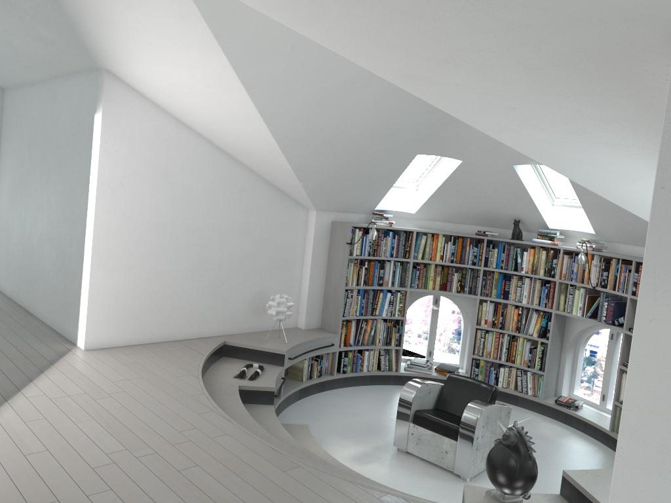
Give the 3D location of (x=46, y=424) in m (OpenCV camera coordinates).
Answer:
(-1.91, 1.25, 3.83)

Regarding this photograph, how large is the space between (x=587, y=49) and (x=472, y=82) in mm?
688

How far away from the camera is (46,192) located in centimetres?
634

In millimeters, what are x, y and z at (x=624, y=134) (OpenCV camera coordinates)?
(1489, -512, 2990)

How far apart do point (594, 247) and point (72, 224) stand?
5.62 m

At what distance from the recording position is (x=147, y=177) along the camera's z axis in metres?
5.67

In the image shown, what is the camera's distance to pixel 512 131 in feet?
11.2

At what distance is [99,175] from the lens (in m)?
5.35

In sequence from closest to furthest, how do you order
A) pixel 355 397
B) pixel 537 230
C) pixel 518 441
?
pixel 518 441, pixel 355 397, pixel 537 230

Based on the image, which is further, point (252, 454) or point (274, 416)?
point (274, 416)

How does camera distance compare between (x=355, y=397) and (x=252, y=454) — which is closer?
(x=252, y=454)

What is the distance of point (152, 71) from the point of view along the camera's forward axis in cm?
486

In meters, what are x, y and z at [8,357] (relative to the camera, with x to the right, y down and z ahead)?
(-2.83, 1.07, 5.03)

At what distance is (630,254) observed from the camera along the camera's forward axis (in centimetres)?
658

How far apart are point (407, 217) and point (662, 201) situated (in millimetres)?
5499

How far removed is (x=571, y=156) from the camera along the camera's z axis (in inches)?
134

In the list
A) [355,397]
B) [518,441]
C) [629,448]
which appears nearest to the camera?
[629,448]

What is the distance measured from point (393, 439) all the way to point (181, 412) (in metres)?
2.47

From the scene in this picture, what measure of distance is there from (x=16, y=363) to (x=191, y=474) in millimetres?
2431

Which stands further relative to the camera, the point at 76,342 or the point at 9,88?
the point at 9,88

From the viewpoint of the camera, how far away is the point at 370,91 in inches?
195

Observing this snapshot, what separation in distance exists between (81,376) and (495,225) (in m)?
5.23

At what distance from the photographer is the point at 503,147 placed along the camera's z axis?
20.5 feet
